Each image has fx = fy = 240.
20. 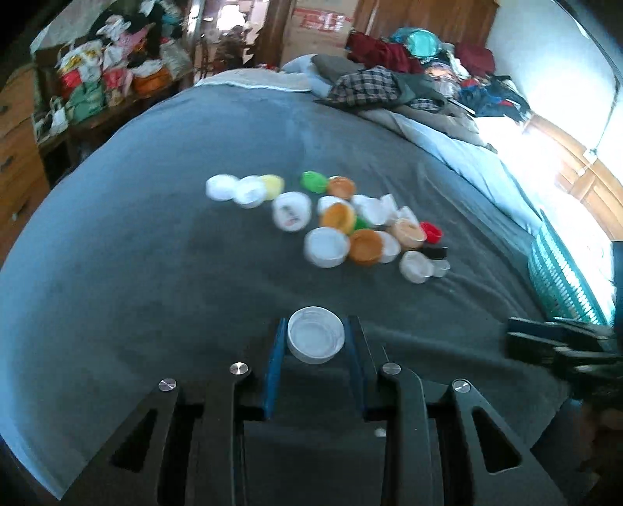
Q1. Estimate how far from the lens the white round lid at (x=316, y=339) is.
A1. 112 millimeters

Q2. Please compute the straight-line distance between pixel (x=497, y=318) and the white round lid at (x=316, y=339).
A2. 217 millimeters

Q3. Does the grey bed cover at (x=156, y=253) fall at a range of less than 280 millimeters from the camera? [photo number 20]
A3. yes

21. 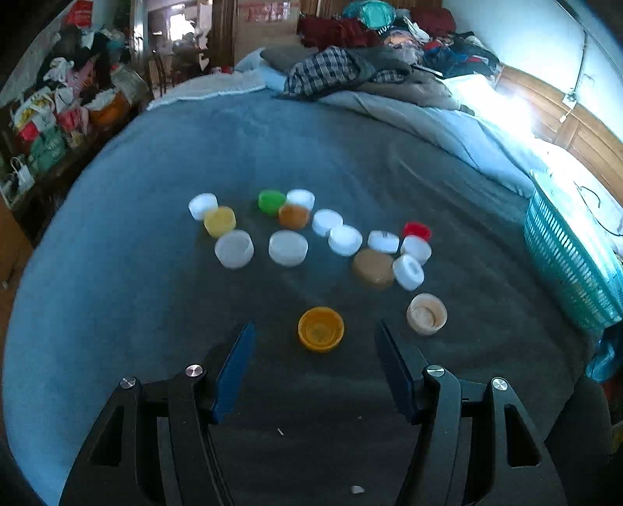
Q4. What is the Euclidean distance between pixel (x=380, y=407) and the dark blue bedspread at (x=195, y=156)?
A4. 373 millimeters

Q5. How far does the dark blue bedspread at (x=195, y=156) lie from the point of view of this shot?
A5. 298 millimeters

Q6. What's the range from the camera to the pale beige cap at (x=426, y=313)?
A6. 165 millimeters

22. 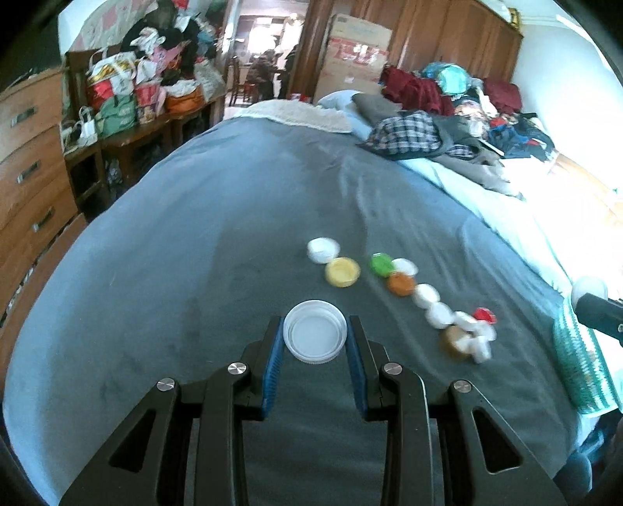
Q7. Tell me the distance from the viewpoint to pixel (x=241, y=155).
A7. 408 millimeters

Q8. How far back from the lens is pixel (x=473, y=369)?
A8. 185 millimeters

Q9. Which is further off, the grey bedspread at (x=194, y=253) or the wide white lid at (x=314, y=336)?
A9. the grey bedspread

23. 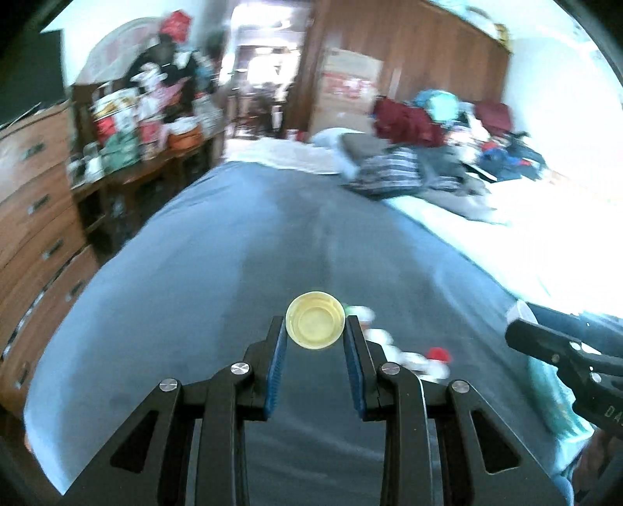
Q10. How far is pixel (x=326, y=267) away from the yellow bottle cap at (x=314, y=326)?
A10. 276 millimeters

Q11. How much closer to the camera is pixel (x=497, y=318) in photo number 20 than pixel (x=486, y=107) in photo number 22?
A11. 894 millimeters

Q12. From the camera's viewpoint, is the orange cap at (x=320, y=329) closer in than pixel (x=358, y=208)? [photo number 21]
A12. yes

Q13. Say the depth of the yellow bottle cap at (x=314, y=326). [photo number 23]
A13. 113 millimeters

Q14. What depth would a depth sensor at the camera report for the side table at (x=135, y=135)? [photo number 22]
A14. 697 millimeters

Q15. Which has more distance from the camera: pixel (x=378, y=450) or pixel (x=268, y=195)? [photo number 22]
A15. pixel (x=268, y=195)

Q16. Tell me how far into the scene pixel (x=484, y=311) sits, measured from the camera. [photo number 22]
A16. 244 millimeters

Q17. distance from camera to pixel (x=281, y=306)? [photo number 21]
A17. 166 millimeters

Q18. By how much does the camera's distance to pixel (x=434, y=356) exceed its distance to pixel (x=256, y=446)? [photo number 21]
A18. 45 millimeters

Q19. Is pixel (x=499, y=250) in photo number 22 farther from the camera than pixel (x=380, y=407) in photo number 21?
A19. yes

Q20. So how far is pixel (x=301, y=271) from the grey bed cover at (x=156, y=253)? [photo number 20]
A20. 115 millimeters

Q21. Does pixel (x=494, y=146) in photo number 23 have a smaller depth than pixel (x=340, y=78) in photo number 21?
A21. no

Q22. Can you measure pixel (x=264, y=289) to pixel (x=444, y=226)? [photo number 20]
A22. 257 millimeters

